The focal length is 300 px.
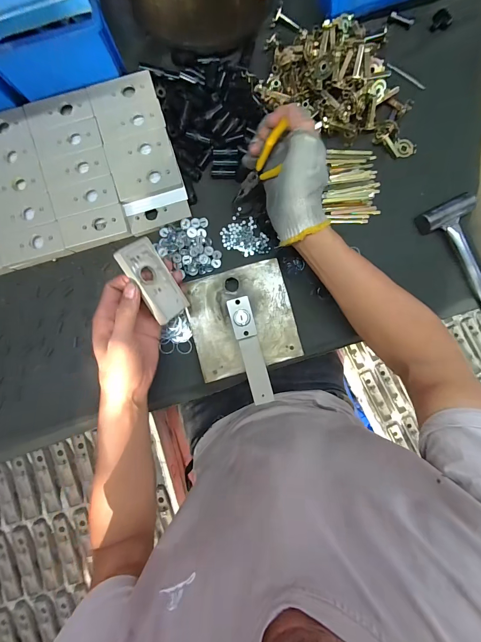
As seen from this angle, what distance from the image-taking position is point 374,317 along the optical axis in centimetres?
38.1

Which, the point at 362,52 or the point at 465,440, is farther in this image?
the point at 362,52

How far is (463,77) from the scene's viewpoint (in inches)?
17.80

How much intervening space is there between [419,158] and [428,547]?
494mm

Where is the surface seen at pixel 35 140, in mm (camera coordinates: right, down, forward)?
(-296, -259, 435)

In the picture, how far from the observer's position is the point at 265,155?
38.0cm

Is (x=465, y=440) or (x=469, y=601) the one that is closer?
(x=469, y=601)

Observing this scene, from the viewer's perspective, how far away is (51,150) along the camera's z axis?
1.417 feet

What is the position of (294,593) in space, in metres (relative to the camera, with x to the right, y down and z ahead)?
(0.038, 0.190, 0.211)

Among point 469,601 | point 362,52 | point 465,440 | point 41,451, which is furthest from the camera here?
point 41,451

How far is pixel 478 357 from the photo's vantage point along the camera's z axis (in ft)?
2.83

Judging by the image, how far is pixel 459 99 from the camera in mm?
452

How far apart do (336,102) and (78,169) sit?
38.0cm

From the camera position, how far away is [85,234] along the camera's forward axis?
43.5 centimetres

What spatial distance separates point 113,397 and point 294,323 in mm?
257

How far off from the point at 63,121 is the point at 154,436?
60.0 cm

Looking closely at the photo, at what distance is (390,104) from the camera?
1.494 feet

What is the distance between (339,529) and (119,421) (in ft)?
0.82

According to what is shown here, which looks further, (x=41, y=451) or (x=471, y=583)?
(x=41, y=451)

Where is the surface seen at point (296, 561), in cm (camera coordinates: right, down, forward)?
(4.4, 18.7, 23.5)

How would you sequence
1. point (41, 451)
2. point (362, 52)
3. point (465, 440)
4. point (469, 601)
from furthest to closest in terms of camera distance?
1. point (41, 451)
2. point (362, 52)
3. point (465, 440)
4. point (469, 601)

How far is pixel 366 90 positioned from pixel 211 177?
0.816ft

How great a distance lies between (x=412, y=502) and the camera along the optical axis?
10.22 inches
